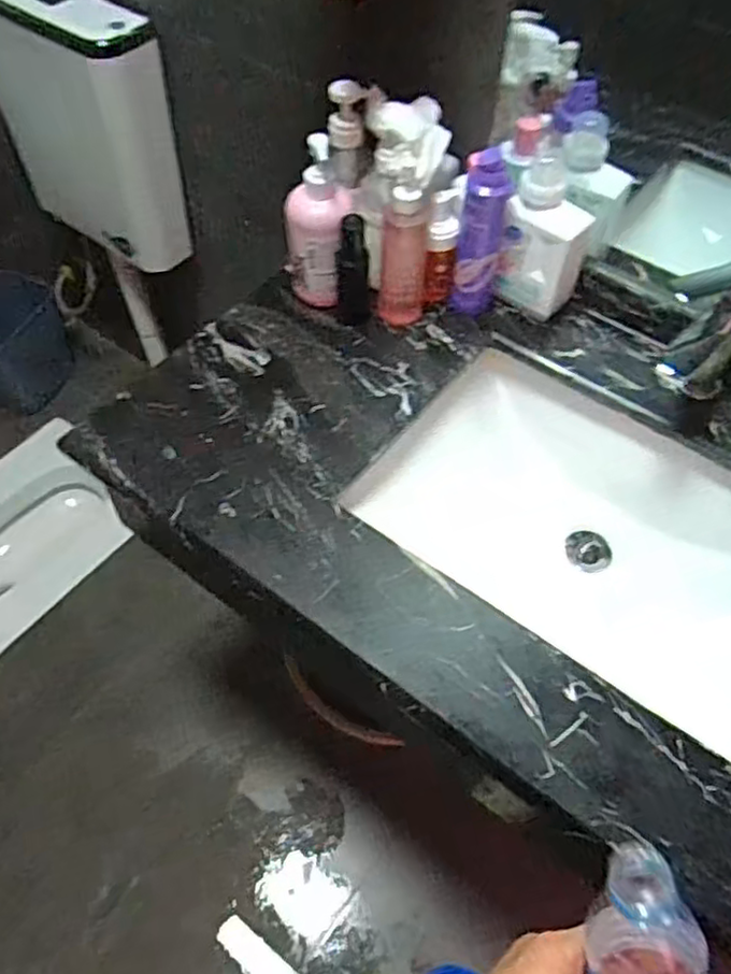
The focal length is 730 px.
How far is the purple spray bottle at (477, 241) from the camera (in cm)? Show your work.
Opposite edges: (495, 147), (469, 315)
Physical span ≈ 18.5 cm
Span in pixels = √((495 − 469)² + (315 − 147)²) = 170 px
Depth = focal length × physical span ÷ span in pixels = 730 × 18.5 ÷ 170 = 79.4 cm
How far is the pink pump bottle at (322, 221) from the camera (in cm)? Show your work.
Opposite edges: (326, 135), (300, 300)
Physical span ≈ 17.9 cm
Span in pixels = √((326 − 300)² + (300 − 135)²) = 167 px
Depth = focal length × physical span ÷ span in pixels = 730 × 17.9 ÷ 167 = 78.2 cm
